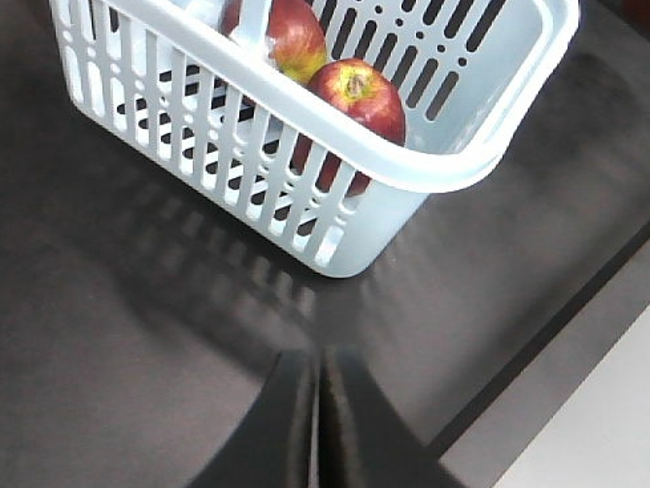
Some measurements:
How far is the spot at x=302, y=343 to the spot at x=286, y=59?
(A) 0.355 m
(B) 0.180 m
=> B
i need the depth for the spot at x=493, y=80
(A) 0.745 m
(B) 0.230 m
(C) 0.414 m
=> C
Which object lies further away from the lens, the spot at x=286, y=59 or the spot at x=274, y=386?
(A) the spot at x=274, y=386
(B) the spot at x=286, y=59
=> B
Find out if the spot at x=461, y=193 is farther than 0.2 m from the camera
(A) Yes
(B) No
=> A
Where along the depth axis is the spot at x=31, y=165, counting from the camera?
(A) 1.376 m
(B) 0.393 m
(C) 0.736 m
(D) 0.210 m
=> B
In three-dimensional space, how far apart are the spot at x=274, y=386 and the spot at x=461, y=193?
(A) 1.529 m
(B) 3.058 m
(C) 0.764 m
(D) 0.382 m
=> D
So how far away from us is the spot at x=585, y=24 in this picture?
(A) 0.623 m
(B) 0.316 m
=> A
